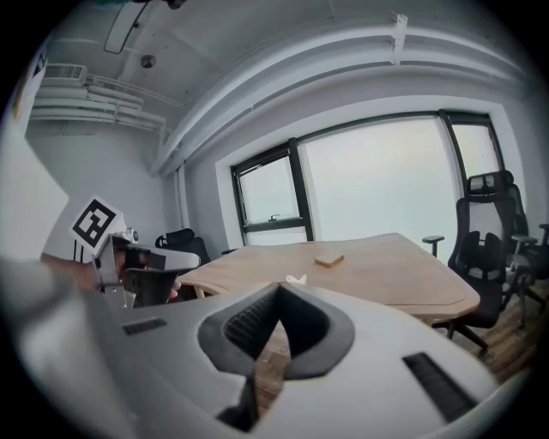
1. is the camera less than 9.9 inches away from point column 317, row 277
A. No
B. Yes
A
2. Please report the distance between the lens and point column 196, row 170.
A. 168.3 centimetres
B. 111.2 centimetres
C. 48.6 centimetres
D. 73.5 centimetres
A
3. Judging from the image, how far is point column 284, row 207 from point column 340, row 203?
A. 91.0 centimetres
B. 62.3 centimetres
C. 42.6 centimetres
B
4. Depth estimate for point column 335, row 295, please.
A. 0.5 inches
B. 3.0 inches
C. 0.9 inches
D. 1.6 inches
B
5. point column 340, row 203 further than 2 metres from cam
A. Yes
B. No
B
